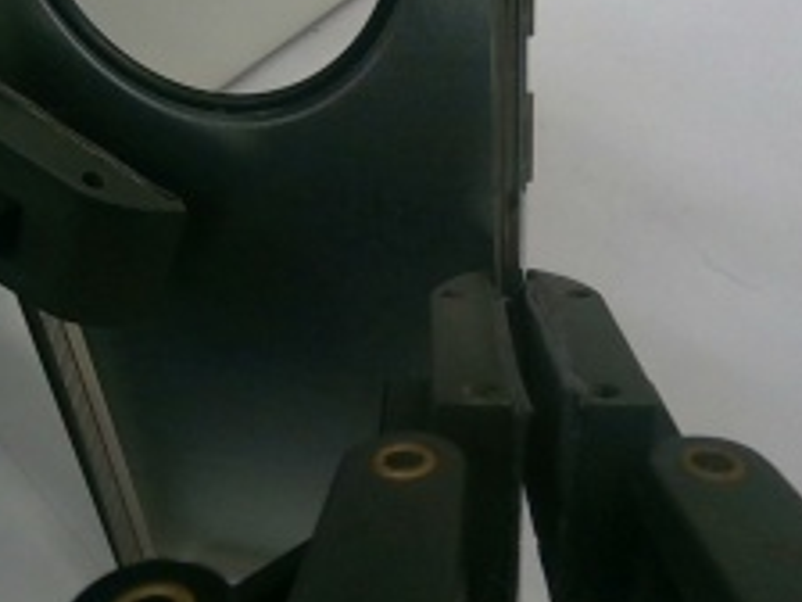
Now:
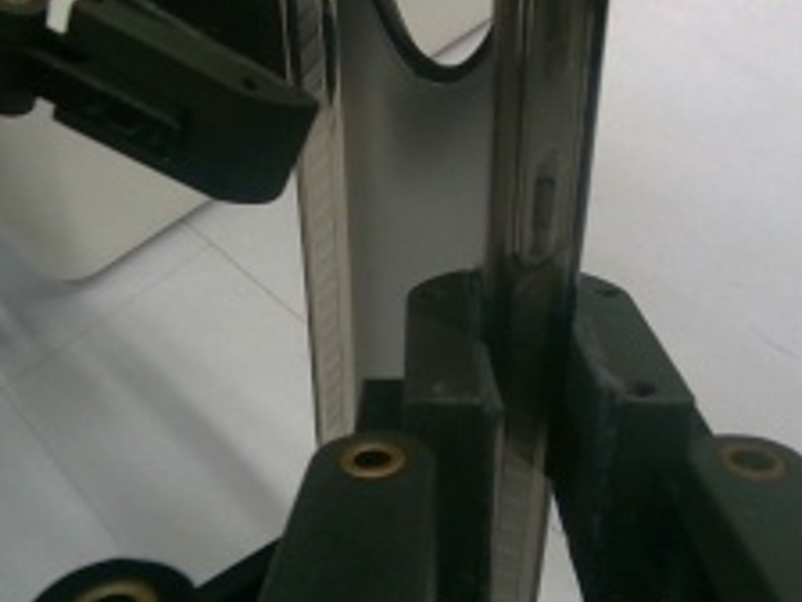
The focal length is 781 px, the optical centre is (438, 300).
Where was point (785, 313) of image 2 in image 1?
[739, 242]
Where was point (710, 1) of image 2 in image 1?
out of view
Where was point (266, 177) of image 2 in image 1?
moved
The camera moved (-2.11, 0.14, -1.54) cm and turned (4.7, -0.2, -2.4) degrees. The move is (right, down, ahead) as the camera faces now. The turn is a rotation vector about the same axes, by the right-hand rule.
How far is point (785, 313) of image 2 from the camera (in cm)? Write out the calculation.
Same point in image 1: (739, 242)
Lens distortion: small
Corrected for the turn = (739, 242) rotated by (-4.7, 0.2, 2.4) degrees = (742, 319)
Disparity in x = 742 - 785 = -43 px
Pixels from centre = 742 - 438 = 304 px
Depth = (focal length * move right - pixels from centre * move ahead) / disparity = (781 * (-2.11) - 304 * (-1.54)) / (-43) = (-1647.91 - (-468.16)) / (-43) = -1179.75 / (-43) = 27.4 cm
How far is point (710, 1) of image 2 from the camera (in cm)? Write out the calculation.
Same point in image 1: out of view, so can't triangulate
Depth by eye ≈ 39.1 cm
